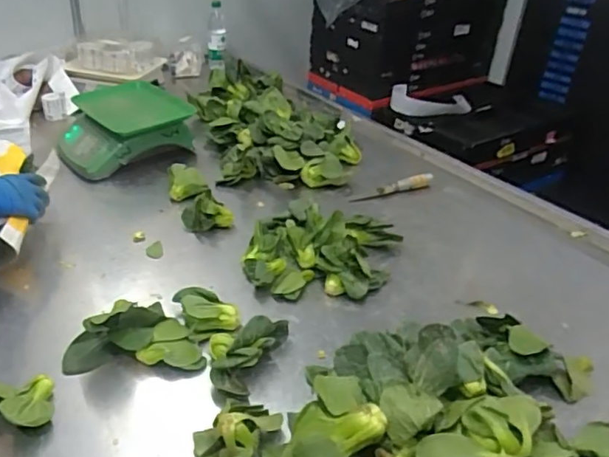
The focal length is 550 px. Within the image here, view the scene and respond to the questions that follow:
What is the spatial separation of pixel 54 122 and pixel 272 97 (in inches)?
23.31

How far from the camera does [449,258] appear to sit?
1.032 metres

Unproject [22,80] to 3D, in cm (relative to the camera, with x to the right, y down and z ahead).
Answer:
(-80.6, -42.6, 144.0)

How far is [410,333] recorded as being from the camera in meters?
0.722

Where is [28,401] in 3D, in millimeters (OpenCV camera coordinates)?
(-343, 216, 645)

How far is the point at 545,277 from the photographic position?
99.9 cm

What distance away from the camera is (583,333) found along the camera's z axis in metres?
0.897

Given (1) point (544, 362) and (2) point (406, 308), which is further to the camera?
(2) point (406, 308)

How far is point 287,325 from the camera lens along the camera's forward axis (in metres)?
0.810

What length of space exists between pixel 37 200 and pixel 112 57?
0.680 meters

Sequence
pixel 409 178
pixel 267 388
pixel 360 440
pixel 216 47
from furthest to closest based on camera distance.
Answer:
pixel 216 47, pixel 409 178, pixel 267 388, pixel 360 440

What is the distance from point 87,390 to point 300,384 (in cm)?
28.3

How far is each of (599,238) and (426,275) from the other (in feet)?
1.128

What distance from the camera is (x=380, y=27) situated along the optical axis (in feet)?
6.240

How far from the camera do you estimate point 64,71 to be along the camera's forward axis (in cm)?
146.9

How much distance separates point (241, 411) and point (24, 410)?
263 mm

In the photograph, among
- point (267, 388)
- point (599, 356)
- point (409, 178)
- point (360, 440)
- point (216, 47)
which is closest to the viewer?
point (360, 440)

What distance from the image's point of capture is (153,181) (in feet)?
3.850

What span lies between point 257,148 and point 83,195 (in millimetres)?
396

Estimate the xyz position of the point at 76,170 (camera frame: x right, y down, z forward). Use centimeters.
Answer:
(-50.9, -13.0, 115.4)

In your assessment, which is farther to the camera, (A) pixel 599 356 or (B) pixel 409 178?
(B) pixel 409 178

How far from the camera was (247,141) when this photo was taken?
1269 mm
